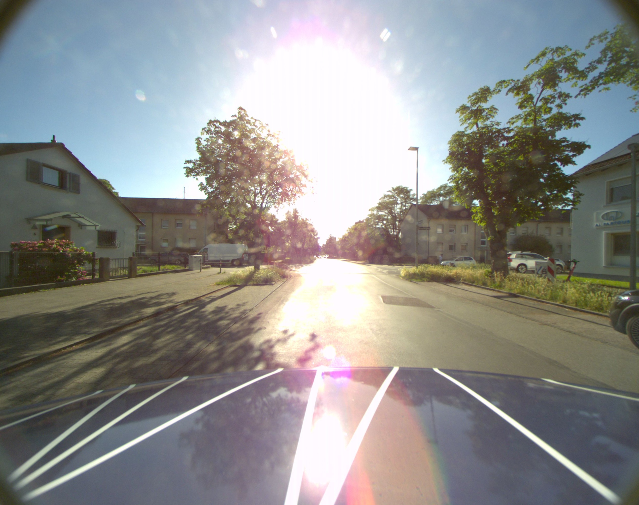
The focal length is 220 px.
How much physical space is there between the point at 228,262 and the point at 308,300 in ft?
64.7

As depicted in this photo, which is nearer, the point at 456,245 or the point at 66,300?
the point at 66,300

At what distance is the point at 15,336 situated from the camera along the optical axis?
13.4 feet

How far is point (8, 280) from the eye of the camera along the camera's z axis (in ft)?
21.6

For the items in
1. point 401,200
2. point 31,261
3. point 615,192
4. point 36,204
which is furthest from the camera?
point 401,200

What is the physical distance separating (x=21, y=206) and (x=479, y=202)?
1935 cm

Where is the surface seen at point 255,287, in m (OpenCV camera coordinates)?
(-2.95, 1.48, 10.20)

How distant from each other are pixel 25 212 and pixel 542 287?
20961 millimetres

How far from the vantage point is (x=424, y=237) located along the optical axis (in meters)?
35.2

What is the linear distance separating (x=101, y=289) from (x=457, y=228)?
131 feet

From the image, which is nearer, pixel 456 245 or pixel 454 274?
pixel 454 274

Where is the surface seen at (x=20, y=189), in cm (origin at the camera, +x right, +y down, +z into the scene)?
(-1190, -261, 889)

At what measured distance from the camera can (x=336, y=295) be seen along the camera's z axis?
8.64m

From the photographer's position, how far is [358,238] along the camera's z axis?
45265 mm

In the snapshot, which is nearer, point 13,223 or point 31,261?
point 31,261

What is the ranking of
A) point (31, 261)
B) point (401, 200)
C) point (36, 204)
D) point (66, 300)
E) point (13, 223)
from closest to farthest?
point (66, 300), point (31, 261), point (13, 223), point (36, 204), point (401, 200)

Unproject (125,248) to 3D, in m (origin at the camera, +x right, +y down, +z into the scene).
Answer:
(-11.90, -0.40, 13.65)

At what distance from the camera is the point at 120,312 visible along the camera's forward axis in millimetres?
5807

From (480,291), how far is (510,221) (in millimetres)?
3437

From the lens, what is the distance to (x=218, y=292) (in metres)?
8.66

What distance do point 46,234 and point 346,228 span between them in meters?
66.0

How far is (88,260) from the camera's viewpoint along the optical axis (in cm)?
896

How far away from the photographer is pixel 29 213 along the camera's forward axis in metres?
9.16
